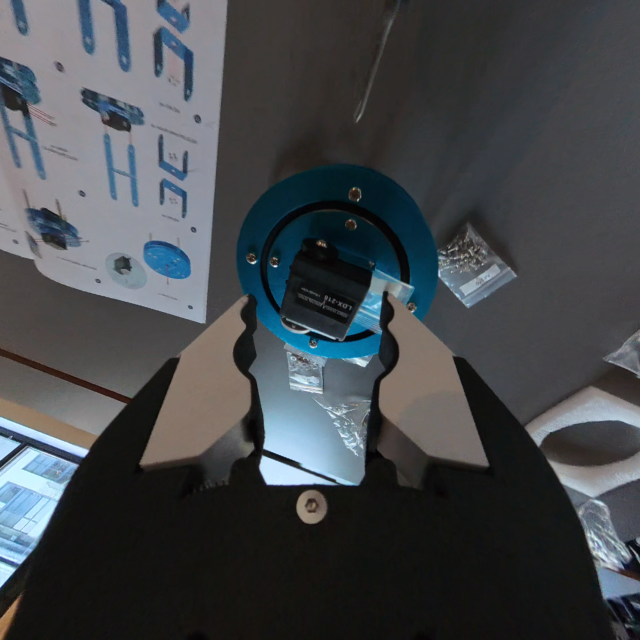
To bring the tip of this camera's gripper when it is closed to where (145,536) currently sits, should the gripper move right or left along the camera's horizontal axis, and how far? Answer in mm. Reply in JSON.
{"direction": "left", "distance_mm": 30}

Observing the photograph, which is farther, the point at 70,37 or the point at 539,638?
the point at 70,37

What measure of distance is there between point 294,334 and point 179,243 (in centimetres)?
15.5

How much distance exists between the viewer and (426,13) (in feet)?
0.483

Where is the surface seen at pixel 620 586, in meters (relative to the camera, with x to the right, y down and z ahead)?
(1.819, 1.615, 1.627)

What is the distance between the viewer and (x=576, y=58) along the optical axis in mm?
145

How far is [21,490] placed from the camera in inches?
104.42

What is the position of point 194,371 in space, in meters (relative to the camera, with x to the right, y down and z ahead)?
(-0.040, 0.016, 0.085)

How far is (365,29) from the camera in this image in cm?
15.6

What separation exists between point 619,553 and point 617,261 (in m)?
0.360

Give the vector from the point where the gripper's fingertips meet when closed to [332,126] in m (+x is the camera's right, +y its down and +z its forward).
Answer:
(0.009, -0.118, 0.031)

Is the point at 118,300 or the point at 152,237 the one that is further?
the point at 118,300

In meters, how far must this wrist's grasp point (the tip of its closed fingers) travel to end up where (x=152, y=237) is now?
0.197

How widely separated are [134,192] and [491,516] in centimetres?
30.2

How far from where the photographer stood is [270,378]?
33.3cm

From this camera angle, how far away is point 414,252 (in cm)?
14.3

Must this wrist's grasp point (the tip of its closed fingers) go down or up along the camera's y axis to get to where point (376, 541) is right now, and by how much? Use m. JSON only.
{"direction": "down", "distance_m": 0.052}

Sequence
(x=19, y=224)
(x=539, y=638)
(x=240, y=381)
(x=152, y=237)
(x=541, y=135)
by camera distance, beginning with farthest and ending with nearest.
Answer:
(x=19, y=224) > (x=152, y=237) > (x=541, y=135) > (x=240, y=381) > (x=539, y=638)

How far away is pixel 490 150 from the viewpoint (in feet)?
0.567

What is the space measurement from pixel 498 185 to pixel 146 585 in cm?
24.2

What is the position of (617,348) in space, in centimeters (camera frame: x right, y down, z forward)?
(24.7, 2.3, 22.2)

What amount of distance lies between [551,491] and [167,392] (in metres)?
0.096

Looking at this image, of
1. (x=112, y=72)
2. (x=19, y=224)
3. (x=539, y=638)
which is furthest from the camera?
(x=19, y=224)

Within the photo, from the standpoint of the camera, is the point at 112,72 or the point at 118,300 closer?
the point at 112,72

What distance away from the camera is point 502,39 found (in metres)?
0.147

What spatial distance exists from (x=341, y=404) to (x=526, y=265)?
0.233 meters

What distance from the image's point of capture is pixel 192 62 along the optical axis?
179mm
